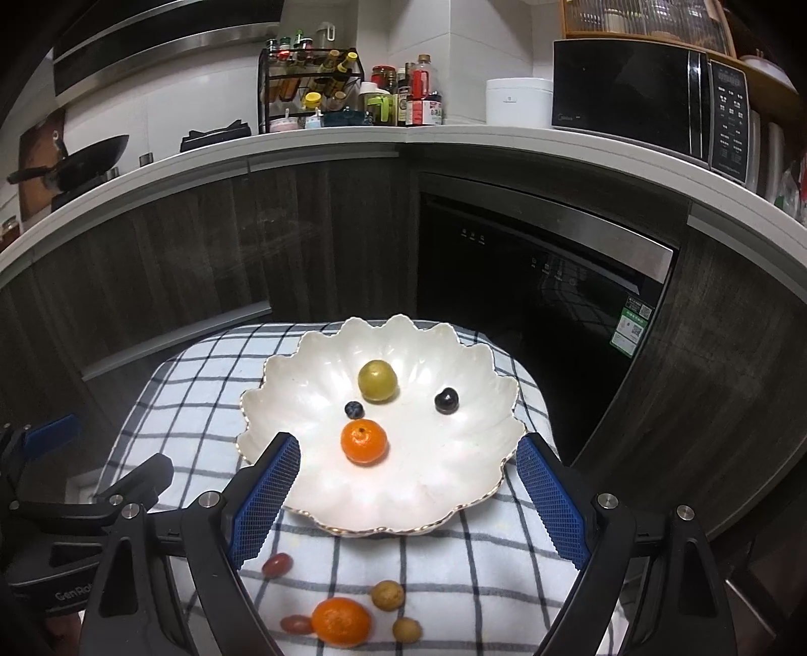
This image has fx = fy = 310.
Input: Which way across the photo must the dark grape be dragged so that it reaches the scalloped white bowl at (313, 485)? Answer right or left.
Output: Left
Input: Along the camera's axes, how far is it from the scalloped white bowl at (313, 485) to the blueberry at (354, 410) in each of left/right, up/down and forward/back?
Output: Right: 3.3 cm / up: 6.4 cm / forward: 7.3 cm
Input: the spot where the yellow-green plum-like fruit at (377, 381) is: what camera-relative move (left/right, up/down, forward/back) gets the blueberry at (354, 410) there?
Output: Right: 2.6 cm / up: 3.3 cm / forward: 1.0 cm
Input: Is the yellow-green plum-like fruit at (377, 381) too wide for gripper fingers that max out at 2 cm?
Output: Yes
